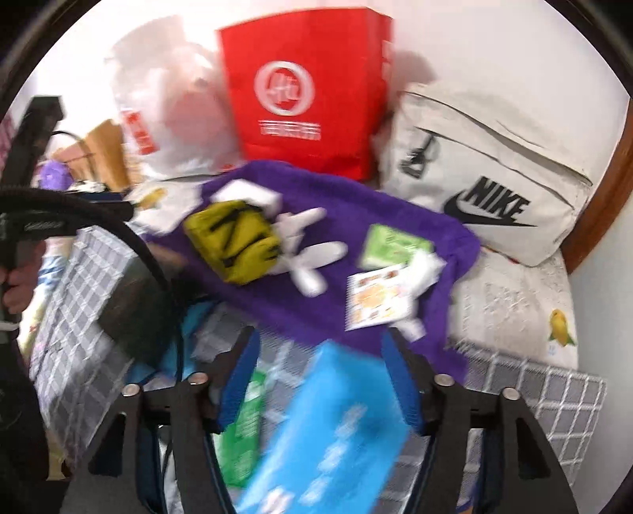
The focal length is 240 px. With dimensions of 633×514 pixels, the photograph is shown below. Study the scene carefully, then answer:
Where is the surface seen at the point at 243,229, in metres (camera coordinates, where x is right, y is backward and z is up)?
(-0.089, -0.266, 0.046)

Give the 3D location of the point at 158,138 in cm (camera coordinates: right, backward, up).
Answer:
(-27.7, -30.0, 22.1)

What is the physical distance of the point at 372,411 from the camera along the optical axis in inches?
5.76

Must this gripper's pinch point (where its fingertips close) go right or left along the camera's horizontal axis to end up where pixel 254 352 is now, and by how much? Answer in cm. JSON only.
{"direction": "left", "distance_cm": 3.1}

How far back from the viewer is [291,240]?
27.3cm

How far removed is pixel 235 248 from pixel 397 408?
22.3 cm

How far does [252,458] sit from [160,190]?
48.8 cm

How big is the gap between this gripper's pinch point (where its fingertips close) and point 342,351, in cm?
5.6

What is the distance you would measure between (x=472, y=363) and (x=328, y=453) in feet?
0.556

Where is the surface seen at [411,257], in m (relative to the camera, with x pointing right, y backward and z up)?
(0.097, -0.249, 0.012)

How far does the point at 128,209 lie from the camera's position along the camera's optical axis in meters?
0.159

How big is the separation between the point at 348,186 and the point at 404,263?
0.449 feet

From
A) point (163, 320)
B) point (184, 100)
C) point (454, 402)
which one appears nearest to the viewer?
point (454, 402)

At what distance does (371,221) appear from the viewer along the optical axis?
31.2 centimetres

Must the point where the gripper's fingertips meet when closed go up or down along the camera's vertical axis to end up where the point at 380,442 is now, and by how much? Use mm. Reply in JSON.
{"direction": "down", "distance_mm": 83}

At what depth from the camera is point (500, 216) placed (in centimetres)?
24.5

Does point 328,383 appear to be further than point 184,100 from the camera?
No

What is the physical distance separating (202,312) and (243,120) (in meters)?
0.306

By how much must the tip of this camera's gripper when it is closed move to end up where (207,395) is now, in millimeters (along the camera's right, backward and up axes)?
(-40, 62, -6)

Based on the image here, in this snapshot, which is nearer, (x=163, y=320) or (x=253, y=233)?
(x=163, y=320)

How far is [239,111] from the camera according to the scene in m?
0.318

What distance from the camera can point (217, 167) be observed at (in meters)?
0.391

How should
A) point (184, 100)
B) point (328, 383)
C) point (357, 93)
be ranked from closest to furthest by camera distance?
point (328, 383), point (357, 93), point (184, 100)

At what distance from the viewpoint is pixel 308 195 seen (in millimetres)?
342

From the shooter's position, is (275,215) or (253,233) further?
(275,215)

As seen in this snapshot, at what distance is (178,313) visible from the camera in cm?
23.2

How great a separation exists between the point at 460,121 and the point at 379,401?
30.6 cm
